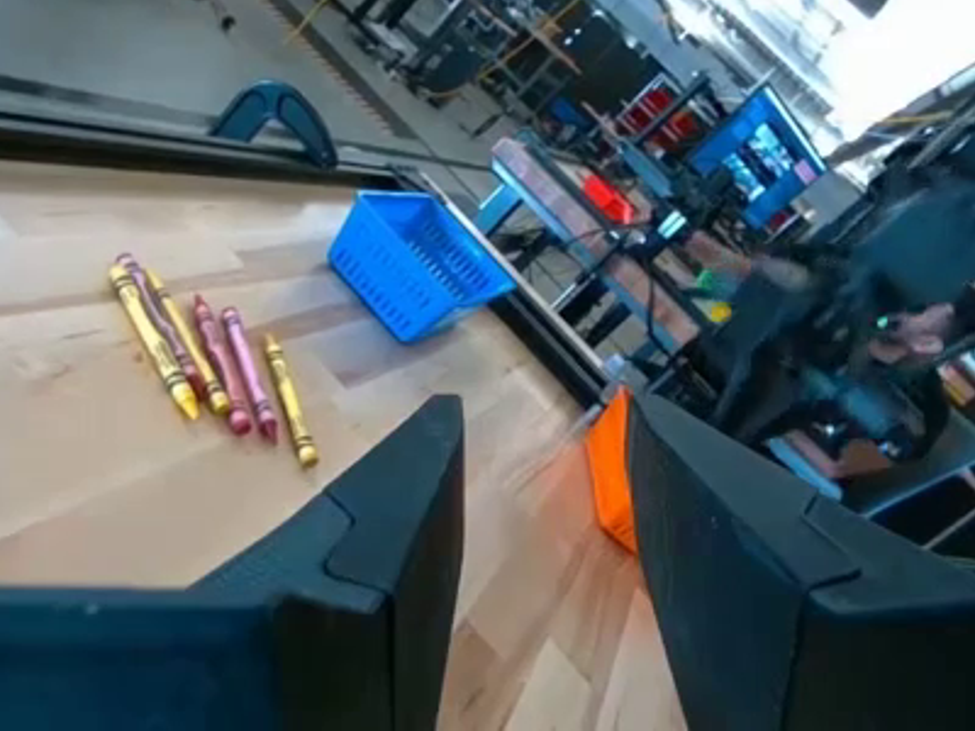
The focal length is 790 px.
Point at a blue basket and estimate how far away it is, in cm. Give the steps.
Pixel: (410, 259)
Opposite edges: (353, 206), (462, 314)
Size in the image = √((462 − 353)² + (314 − 206)²) = 153 px
Real size ≈ 10.7 cm
Distance from the camera = focal length × real size / size in the image = 790 × 10.7 / 153 = 55.2 cm
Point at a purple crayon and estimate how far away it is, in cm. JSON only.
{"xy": [230, 315], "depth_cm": 42.2}
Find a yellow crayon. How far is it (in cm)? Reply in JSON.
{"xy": [123, 281], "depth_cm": 37.8}
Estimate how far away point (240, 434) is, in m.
0.369
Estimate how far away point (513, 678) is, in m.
0.381
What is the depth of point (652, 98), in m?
4.164
